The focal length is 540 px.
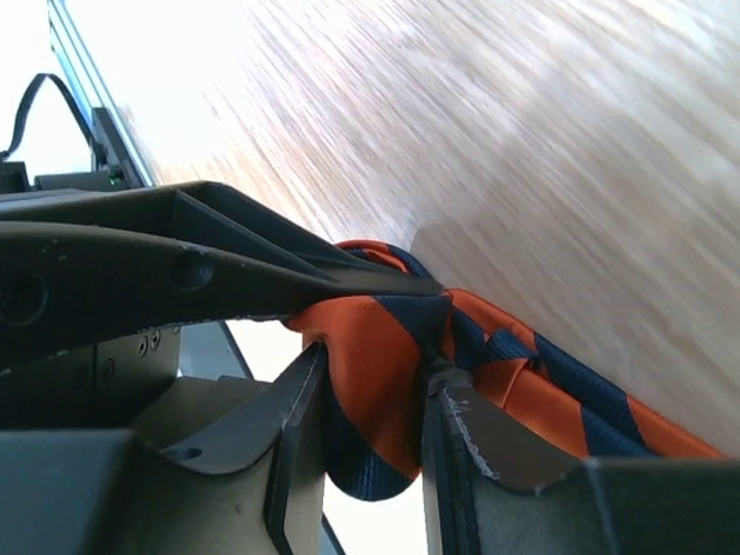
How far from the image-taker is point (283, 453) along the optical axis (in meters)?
0.074

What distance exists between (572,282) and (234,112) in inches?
7.73

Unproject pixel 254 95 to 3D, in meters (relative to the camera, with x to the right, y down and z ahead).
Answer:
(-0.051, -0.081, 0.244)

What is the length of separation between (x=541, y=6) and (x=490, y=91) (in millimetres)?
23

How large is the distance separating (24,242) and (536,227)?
0.107 metres

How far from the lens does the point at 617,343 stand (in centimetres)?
12.1

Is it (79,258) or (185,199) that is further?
(185,199)

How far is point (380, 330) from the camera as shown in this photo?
12.2 cm

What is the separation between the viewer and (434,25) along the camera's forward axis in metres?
0.149

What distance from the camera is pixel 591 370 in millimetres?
126

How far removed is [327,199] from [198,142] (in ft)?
0.452

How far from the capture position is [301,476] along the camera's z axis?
3.26 inches

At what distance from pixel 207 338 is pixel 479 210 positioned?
9.83 inches

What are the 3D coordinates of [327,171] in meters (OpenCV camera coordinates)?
(-0.016, -0.040, 0.207)

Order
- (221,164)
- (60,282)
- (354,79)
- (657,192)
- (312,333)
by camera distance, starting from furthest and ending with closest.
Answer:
1. (221,164)
2. (354,79)
3. (312,333)
4. (657,192)
5. (60,282)

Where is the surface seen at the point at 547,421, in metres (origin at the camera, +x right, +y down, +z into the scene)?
(0.043, 0.035, 0.128)

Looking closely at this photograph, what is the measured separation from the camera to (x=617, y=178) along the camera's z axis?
114 mm

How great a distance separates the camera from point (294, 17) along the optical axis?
0.206 metres

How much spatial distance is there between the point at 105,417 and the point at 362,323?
2.77 inches

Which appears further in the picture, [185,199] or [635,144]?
[185,199]

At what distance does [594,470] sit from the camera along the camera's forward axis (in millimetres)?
34

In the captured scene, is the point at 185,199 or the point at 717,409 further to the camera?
the point at 185,199

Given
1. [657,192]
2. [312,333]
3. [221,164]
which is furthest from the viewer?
[221,164]
